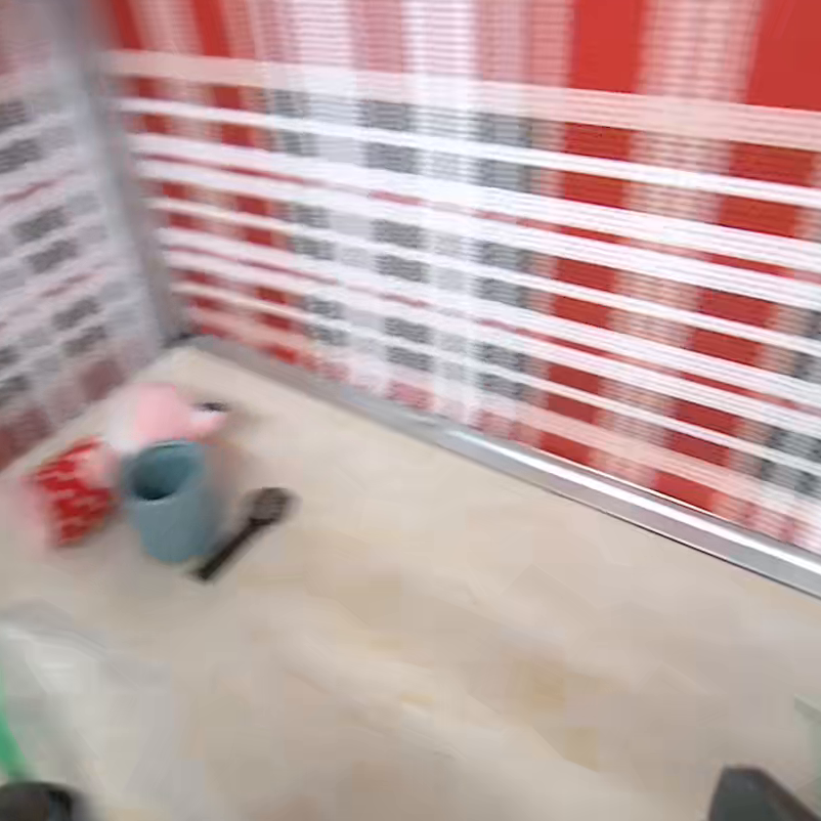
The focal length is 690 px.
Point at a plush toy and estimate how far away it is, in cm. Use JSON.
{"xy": [154, 416], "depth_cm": 62.0}
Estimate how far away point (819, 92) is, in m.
0.407
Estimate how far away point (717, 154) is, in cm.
45.7
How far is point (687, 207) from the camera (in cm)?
48.8
